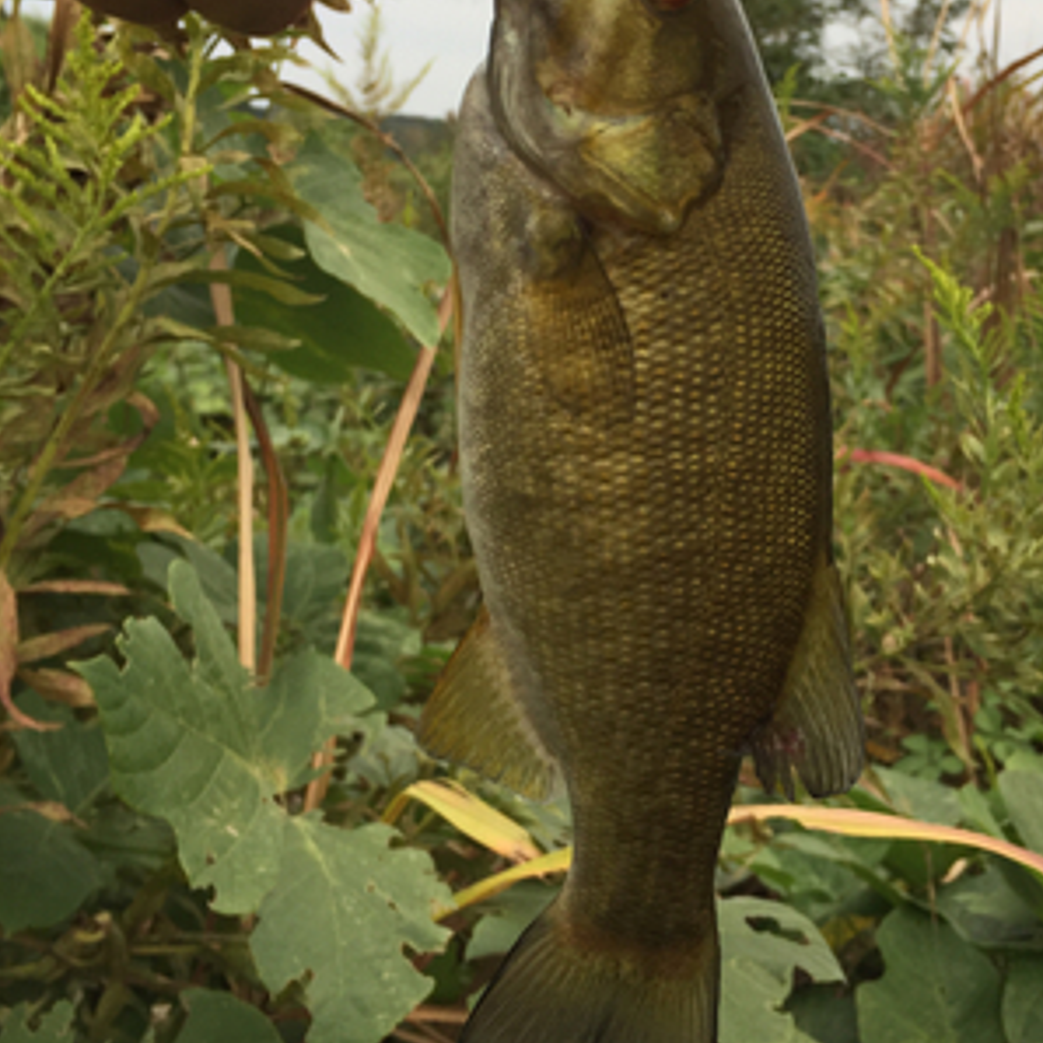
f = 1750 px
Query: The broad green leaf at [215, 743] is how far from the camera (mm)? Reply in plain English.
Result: The distance between the lens and the broad green leaf at [215, 743] is 567 millimeters.
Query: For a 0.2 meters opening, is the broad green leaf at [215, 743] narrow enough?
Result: yes
